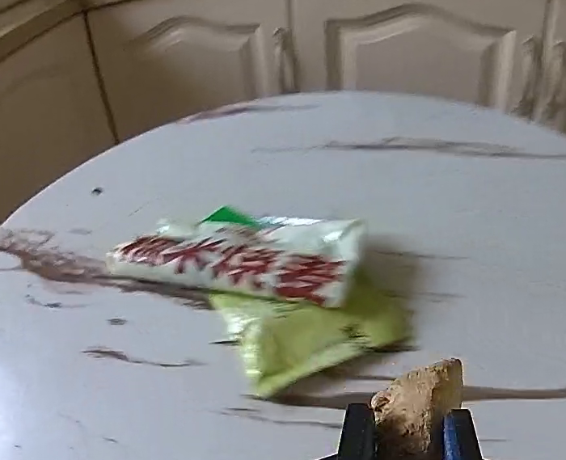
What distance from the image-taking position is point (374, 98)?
1.430ft

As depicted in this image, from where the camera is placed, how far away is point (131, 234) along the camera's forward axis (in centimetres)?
32.1

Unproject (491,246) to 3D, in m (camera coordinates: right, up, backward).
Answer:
(0.113, -0.008, -0.264)

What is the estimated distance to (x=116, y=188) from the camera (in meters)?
0.37

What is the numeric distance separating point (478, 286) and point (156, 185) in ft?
0.77

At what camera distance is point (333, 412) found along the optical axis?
197mm

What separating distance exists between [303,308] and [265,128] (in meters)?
0.23

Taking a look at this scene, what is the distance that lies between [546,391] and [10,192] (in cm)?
82.1

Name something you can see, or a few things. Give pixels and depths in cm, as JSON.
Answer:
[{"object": "lumpy tan scrap", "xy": [419, 425], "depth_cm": 10.4}]

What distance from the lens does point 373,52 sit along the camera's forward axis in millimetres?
767

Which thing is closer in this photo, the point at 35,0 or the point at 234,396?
the point at 234,396

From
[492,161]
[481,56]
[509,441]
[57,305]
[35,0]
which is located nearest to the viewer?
[509,441]

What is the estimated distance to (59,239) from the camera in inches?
13.02

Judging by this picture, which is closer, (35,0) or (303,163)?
(303,163)

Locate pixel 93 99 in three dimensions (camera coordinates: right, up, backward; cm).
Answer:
(-38.2, 26.1, -94.4)

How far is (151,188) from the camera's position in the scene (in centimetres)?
36.3

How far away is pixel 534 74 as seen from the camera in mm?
708

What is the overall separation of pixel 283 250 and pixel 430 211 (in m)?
0.11
